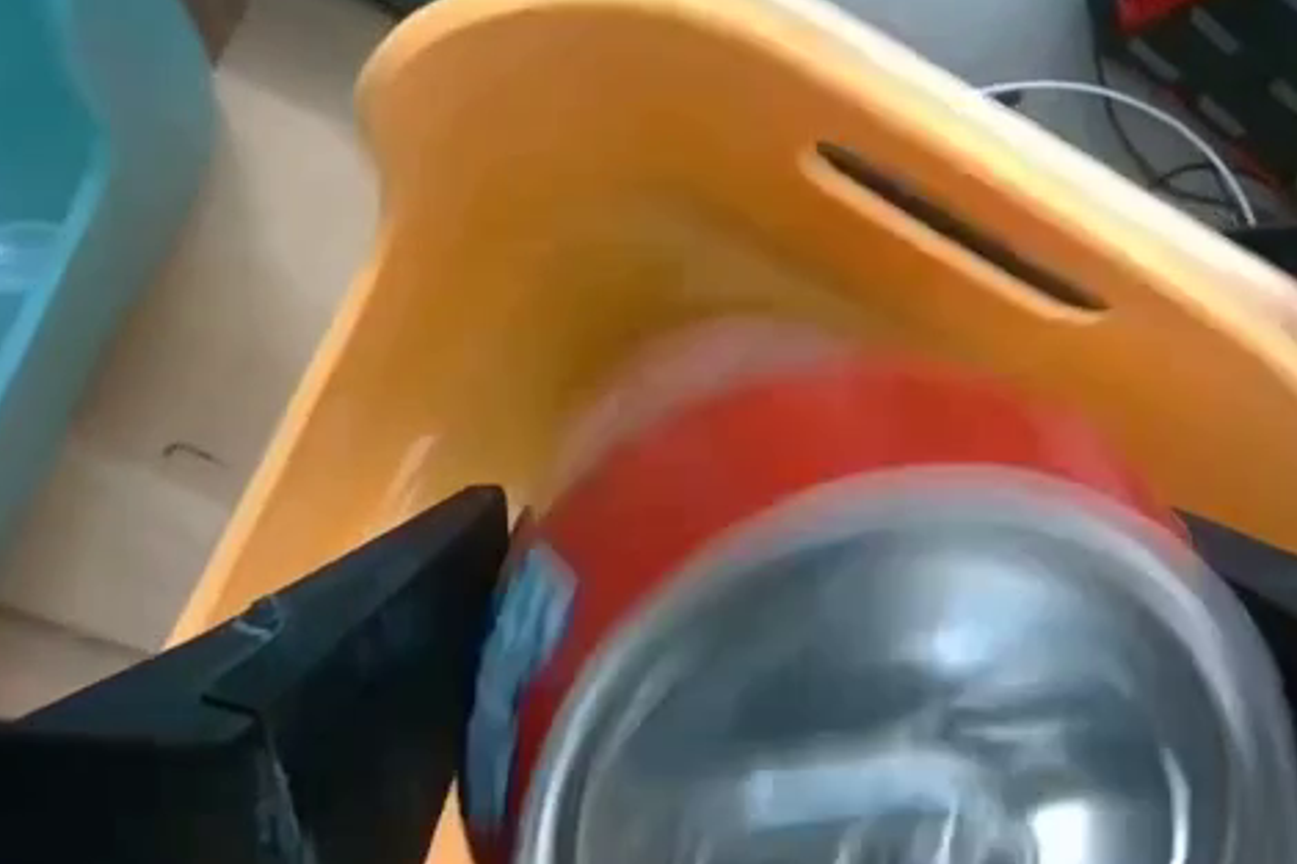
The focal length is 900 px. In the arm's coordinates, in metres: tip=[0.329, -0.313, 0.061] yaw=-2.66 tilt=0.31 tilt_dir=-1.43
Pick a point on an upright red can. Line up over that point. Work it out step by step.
Upright red can: pixel (881, 633)
Going straight down, the gripper lands at: (809, 532)
Offset right in the image ≈ -0.005 m, after correcting for the viewing angle (in raw pixels, the point is right of the landing spot)
Offset up in the image ≈ 0.005 m, after correcting for the viewing angle (in raw pixels, the point is below the landing spot)
Image right, in the arm's axes = (cos(yaw), sin(yaw)) = (cos(-2.66), sin(-2.66)) = (-0.886, -0.463)
Image up, in the arm's axes = (-sin(yaw), cos(yaw)) = (0.463, -0.886)
Move = offset right * image right + offset up * image up = -0.005 * (-0.886, -0.463) + 0.005 * (0.463, -0.886) = (0.007, -0.002) m
Target = tip + move = (0.329, -0.313) + (0.007, -0.002) = (0.336, -0.315) m
Distance to move = sqrt(0.007^2 + (-0.002)^2) = 0.007 m
Already lined up (within 0.02 m)? 0.007 < 0.02, so yes
